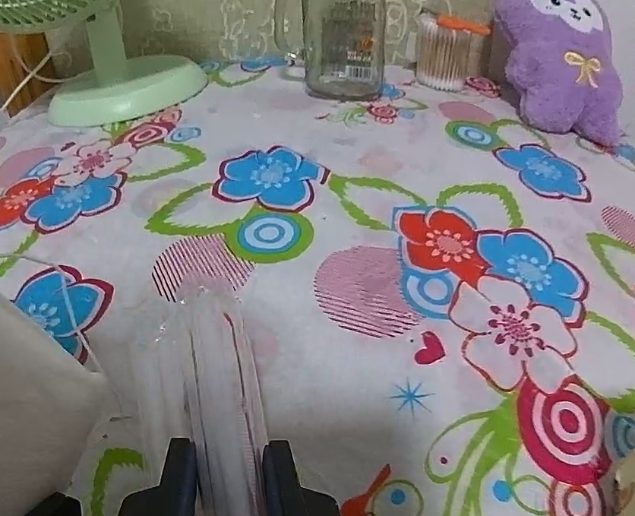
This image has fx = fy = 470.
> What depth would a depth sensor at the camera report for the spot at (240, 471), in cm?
12 centimeters
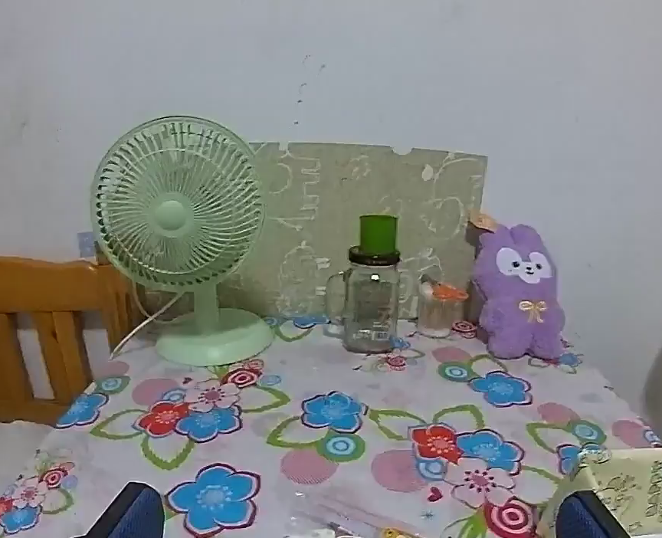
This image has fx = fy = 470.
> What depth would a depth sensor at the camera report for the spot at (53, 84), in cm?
67 centimeters
